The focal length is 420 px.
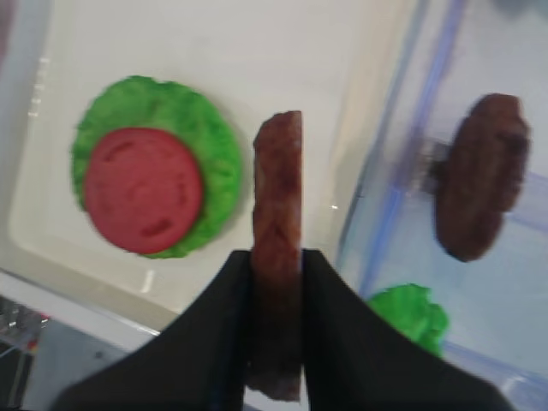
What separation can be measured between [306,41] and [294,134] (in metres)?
0.19

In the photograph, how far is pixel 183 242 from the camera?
28.1 centimetres

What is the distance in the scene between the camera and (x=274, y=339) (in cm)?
10.3

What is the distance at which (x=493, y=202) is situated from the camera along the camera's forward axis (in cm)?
18.5

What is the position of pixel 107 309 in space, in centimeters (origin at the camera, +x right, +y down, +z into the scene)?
(-12.5, 8.7, 31.1)

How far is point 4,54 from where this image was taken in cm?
29.0

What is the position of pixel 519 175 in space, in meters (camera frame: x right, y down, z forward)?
(0.104, -0.007, 0.180)

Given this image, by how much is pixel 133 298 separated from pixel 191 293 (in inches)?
1.81

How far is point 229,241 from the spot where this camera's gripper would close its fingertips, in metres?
0.18

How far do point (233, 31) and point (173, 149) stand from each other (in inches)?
3.60

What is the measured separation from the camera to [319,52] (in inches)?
10.98

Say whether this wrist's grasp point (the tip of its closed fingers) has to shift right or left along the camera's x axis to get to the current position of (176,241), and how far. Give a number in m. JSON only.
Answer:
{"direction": "left", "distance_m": 0.064}

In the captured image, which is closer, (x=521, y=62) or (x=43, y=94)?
(x=521, y=62)

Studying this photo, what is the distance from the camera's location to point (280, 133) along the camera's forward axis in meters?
0.10

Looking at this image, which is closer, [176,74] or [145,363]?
[145,363]

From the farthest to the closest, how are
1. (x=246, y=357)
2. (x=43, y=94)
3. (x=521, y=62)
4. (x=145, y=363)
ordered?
1. (x=43, y=94)
2. (x=521, y=62)
3. (x=246, y=357)
4. (x=145, y=363)

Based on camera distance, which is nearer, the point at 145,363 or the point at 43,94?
the point at 145,363

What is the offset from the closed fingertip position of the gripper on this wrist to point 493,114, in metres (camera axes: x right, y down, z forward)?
(0.102, -0.062, 0.074)

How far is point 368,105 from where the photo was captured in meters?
0.28

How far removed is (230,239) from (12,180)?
6.93 inches

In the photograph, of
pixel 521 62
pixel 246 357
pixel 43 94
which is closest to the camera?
pixel 246 357

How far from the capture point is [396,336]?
7.5 centimetres

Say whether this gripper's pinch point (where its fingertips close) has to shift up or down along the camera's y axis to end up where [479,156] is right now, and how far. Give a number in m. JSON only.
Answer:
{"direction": "up", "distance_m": 0.042}

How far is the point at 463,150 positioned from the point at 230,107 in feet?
0.50

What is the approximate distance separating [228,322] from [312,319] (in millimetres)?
23

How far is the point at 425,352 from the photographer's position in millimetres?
70

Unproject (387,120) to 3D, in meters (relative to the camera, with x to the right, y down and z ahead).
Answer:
(0.074, -0.048, 0.278)
